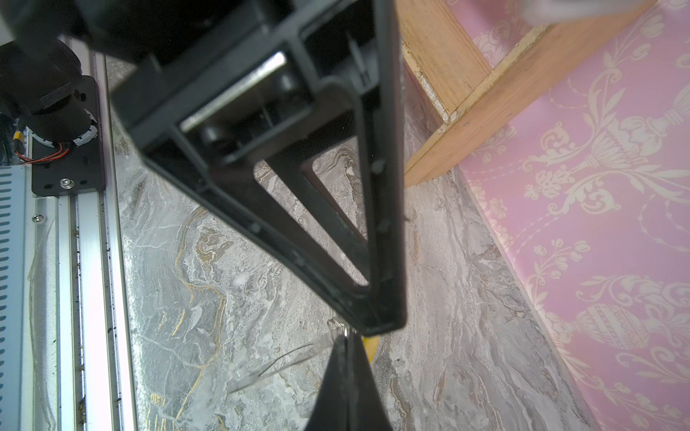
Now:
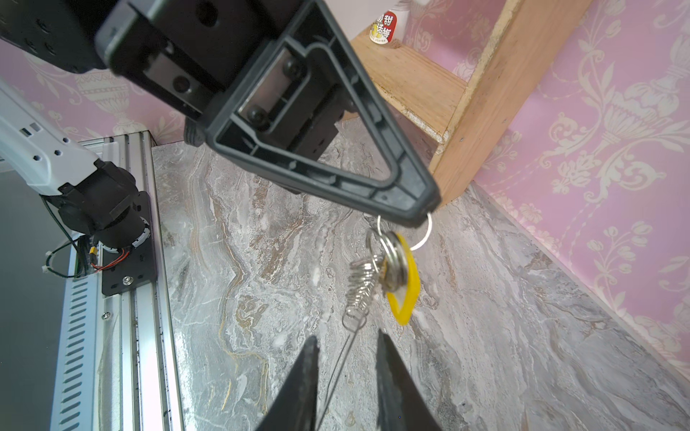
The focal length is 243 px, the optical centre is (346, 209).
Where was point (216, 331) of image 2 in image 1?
[172, 259]
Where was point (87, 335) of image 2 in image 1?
[13, 236]
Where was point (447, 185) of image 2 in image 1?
[434, 164]
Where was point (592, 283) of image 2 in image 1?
[525, 280]
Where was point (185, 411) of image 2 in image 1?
[133, 331]
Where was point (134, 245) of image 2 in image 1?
[76, 142]
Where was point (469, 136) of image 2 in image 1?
[473, 122]
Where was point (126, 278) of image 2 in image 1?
[65, 181]
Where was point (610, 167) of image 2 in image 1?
[579, 187]
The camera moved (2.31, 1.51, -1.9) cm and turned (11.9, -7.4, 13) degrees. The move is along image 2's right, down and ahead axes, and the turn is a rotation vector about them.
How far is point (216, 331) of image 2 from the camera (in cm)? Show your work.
Match in image 1: (172, 259)
Lens distortion: small, but non-square pixels can throw off triangulation
Depth by eye ≈ 36.9 cm
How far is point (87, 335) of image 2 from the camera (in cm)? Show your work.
Match in image 1: (13, 236)
Lens distortion: small, but non-square pixels can throw off triangulation
Depth by eye ≈ 34.5 cm
